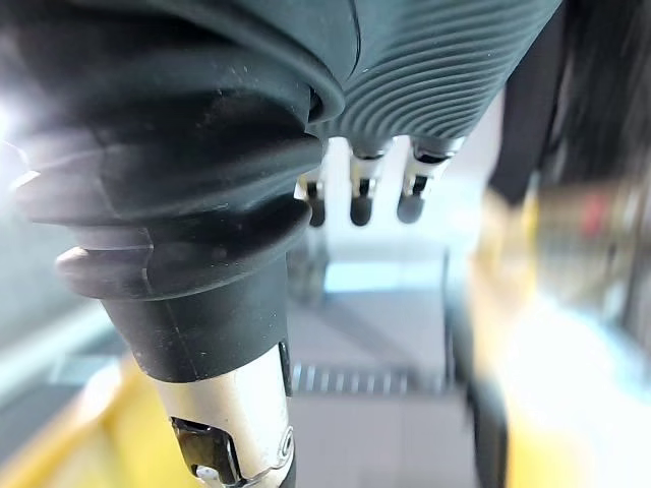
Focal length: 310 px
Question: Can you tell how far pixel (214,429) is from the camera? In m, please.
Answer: about 0.091m

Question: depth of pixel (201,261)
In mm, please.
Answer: about 61mm

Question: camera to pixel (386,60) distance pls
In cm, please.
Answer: about 6.8cm

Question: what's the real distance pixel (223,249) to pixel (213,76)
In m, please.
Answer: about 0.031m

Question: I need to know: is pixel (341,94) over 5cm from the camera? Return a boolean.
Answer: true

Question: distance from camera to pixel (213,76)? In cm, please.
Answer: about 4.9cm

